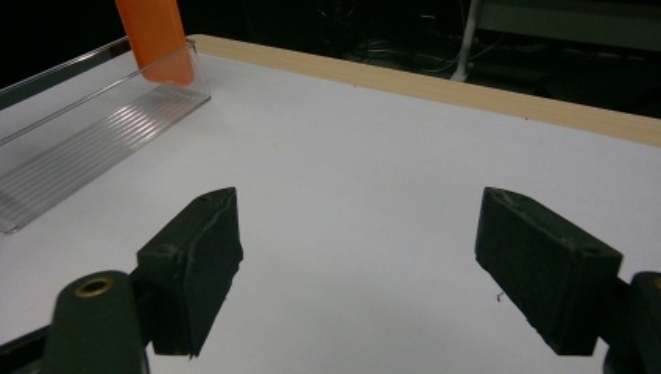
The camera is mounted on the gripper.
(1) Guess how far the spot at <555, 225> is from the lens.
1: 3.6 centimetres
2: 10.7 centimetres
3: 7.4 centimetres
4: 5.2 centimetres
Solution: 3
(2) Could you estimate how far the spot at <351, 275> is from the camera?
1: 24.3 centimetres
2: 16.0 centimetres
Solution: 1
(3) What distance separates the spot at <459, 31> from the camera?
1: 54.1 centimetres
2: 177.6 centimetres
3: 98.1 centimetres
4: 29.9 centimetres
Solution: 2
